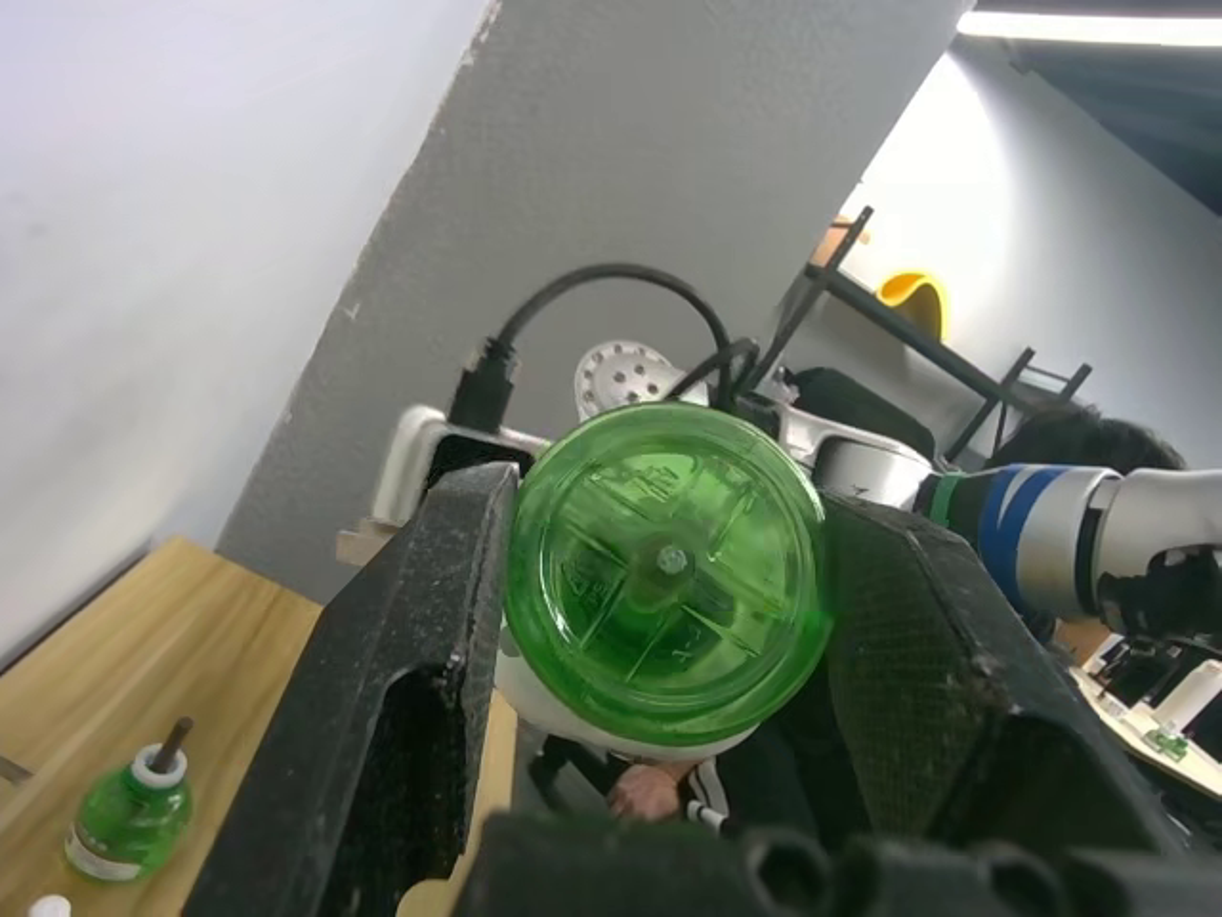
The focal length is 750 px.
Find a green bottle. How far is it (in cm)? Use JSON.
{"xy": [134, 816], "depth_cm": 30.4}
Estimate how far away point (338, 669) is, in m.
0.061
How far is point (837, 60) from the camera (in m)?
0.693
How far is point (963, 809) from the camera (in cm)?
6.3
